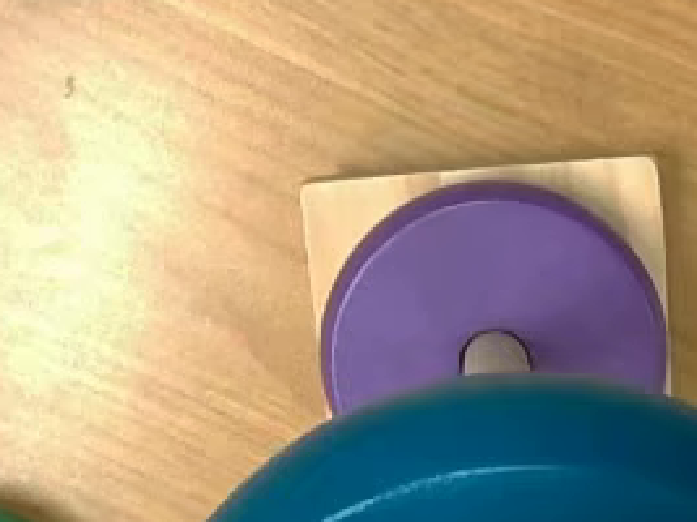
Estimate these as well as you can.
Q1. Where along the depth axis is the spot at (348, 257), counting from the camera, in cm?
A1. 22.9 cm

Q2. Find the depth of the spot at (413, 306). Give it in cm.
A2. 22.0 cm

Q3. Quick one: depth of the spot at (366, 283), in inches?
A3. 8.7 in

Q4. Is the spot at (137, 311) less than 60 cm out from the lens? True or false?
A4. true

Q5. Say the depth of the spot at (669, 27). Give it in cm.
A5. 24.5 cm

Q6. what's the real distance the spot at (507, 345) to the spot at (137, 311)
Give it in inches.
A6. 4.1 in

